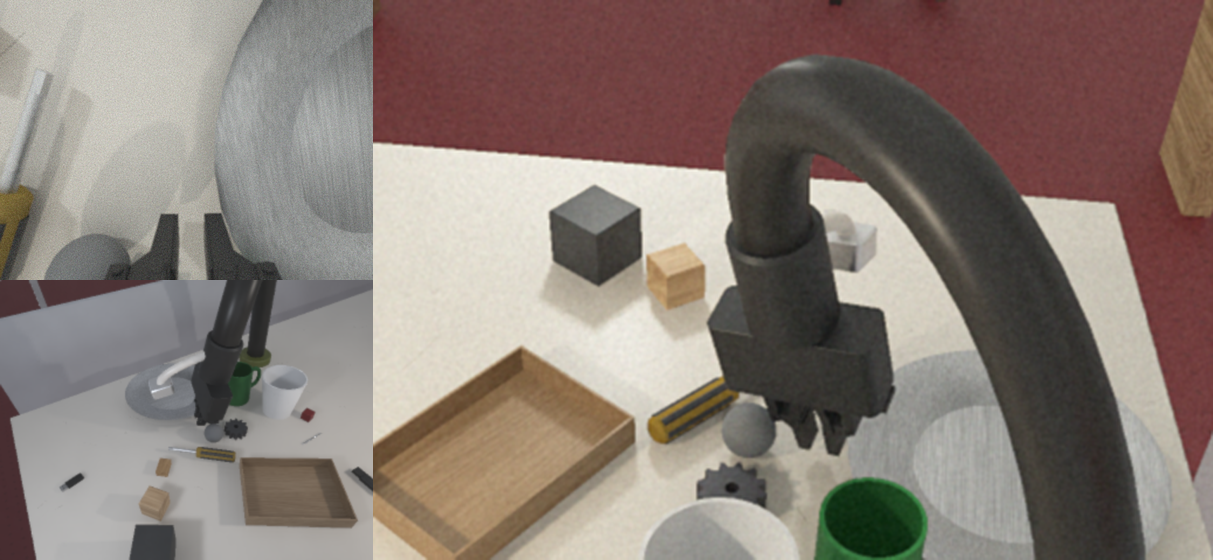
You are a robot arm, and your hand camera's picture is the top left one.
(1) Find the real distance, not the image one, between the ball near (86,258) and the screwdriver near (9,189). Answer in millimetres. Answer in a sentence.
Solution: In the real scene, the ball near (86,258) and the screwdriver near (9,189) are separated by 46 millimetres, point to point.
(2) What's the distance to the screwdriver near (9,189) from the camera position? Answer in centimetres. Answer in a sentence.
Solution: Along the camera's viewing axis, the screwdriver near (9,189) is 10.2 centimetres out.
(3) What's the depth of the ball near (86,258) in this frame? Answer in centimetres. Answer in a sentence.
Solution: The ball near (86,258) is at a depth of 10.0 centimetres.
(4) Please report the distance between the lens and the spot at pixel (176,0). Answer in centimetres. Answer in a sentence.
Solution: Along the camera's viewing axis, the spot at pixel (176,0) is 11.0 centimetres out.
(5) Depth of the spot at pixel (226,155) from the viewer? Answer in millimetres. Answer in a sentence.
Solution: From the lens, the spot at pixel (226,155) is about 113 millimetres away.
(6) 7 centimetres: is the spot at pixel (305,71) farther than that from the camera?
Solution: Yes
